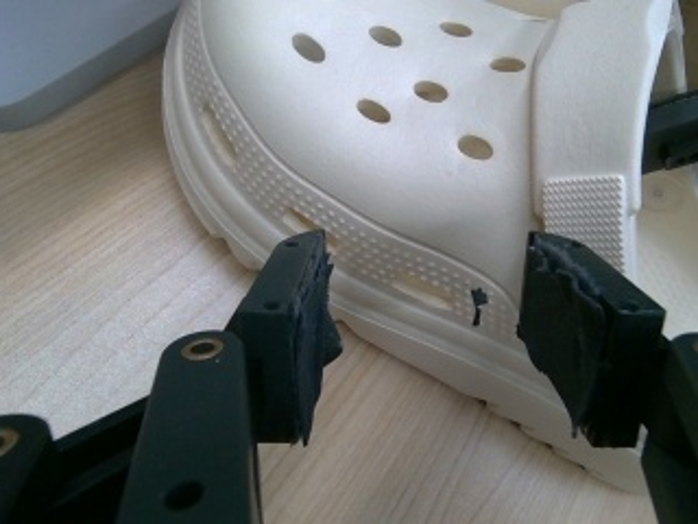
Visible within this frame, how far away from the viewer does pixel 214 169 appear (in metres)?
0.14

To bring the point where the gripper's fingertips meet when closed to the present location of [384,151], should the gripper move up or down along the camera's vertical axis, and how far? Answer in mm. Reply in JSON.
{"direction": "up", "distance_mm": 29}

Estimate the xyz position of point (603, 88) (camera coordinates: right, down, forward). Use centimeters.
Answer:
(5.5, -3.8, 9.9)

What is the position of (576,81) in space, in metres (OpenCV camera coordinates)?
(0.051, -0.040, 0.102)

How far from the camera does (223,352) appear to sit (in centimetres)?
7.1

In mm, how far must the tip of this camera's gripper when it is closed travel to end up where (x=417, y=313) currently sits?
25

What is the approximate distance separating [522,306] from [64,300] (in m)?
0.13

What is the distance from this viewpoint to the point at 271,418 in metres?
0.08

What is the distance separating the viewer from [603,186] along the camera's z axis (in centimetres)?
8.6

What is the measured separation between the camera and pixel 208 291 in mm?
161

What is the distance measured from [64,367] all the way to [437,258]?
4.45 inches

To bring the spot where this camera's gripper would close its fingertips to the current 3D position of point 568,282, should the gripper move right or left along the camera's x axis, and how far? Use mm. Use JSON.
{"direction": "right", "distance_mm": 19}

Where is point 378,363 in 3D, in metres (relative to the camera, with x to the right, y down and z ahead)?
(0.011, 0.036, 0.166)

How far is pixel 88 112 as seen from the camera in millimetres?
173

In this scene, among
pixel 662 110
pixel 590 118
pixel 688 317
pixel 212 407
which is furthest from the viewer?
pixel 688 317

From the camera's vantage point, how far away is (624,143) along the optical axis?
0.09m

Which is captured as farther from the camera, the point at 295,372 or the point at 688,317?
the point at 688,317

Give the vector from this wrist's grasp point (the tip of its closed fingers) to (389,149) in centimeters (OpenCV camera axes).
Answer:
(-0.7, -3.0, 0.7)

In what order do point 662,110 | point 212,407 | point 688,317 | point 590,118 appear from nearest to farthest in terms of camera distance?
point 212,407 → point 590,118 → point 662,110 → point 688,317

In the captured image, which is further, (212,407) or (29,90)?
(29,90)

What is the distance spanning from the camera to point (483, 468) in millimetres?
162

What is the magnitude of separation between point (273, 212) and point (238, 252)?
1.14 inches

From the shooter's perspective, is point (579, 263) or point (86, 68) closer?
point (579, 263)

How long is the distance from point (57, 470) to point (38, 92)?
0.14 meters

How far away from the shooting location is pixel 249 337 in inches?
2.94

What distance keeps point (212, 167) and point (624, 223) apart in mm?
106

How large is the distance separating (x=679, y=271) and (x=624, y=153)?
9.7cm
